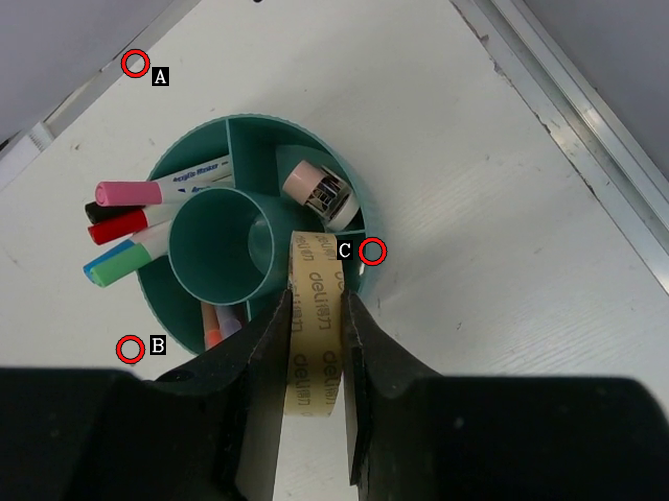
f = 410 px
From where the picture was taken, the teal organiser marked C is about 231 millimeters away.
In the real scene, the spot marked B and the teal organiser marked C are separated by 267 millimeters, point to point.
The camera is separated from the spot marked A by 357 millimeters.
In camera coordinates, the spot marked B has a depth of 372 millimeters.
